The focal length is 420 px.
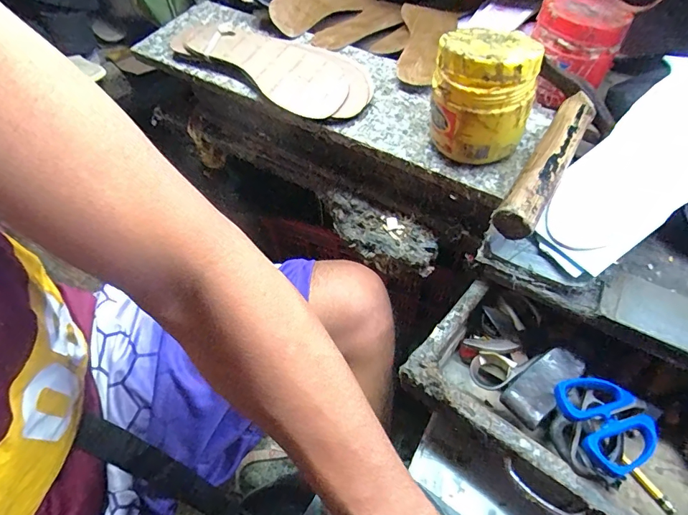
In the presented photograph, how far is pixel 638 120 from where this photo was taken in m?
0.458

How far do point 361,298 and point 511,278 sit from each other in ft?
0.535

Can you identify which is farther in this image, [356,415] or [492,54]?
[492,54]

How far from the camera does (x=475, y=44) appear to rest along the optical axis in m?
0.376

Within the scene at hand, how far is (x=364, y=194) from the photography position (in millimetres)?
529

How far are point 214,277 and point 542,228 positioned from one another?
293 millimetres

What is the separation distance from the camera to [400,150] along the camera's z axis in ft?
1.507

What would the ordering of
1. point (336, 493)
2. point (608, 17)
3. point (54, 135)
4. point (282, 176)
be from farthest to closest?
point (282, 176) → point (608, 17) → point (336, 493) → point (54, 135)

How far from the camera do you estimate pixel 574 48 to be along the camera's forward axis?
1.486 ft

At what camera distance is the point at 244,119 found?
576 millimetres

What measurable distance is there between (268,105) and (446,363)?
0.374 m

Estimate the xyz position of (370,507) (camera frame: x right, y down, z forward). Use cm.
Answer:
(1.8, 16.4, 27.0)

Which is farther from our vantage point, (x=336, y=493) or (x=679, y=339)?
(x=679, y=339)

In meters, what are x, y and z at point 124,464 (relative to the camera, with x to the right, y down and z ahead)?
(-0.221, 0.211, 0.439)

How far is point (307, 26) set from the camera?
595 mm

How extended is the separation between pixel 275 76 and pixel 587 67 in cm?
36.1

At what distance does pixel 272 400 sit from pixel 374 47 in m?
0.498

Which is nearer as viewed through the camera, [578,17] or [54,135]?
[54,135]

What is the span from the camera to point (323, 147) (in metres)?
0.522

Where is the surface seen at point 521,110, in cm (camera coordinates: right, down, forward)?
(16.2, -13.3, 37.8)

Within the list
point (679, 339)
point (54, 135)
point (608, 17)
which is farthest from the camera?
point (608, 17)

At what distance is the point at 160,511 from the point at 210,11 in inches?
26.54

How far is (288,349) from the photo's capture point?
263 millimetres
